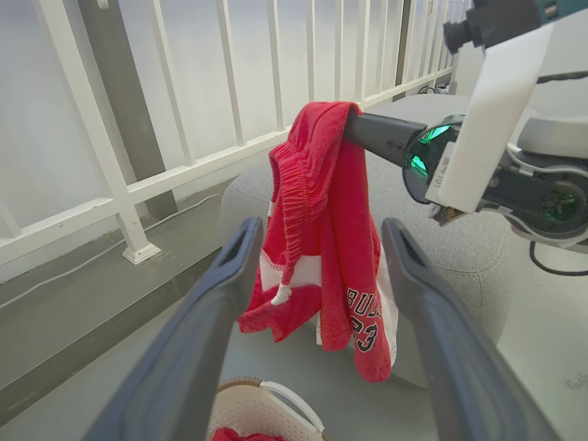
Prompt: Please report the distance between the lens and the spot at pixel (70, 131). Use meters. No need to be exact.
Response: Maybe 0.80 meters.

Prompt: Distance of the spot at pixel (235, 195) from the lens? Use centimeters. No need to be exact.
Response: Roughly 59 centimeters.

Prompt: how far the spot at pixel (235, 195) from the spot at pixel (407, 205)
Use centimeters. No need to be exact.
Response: Around 32 centimeters.

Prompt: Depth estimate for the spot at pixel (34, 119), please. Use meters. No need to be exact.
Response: Roughly 0.73 meters from the viewpoint.

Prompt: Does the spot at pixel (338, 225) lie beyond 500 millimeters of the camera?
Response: No.

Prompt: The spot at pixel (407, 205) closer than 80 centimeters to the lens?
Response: Yes.

